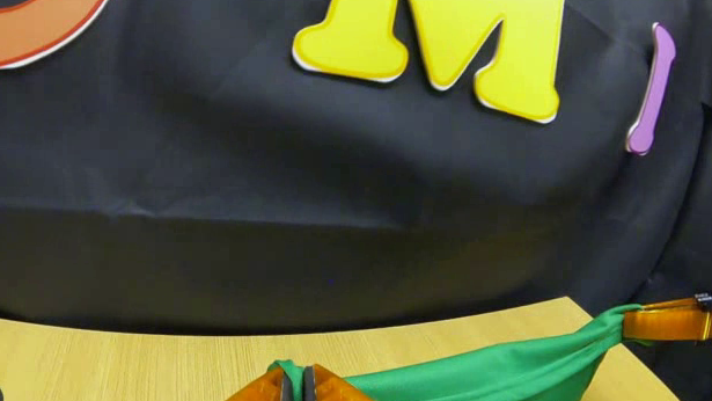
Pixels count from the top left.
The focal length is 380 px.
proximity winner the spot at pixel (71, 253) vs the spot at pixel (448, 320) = spot at pixel (71, 253)
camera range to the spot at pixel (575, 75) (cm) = 43
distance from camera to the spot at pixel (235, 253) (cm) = 36
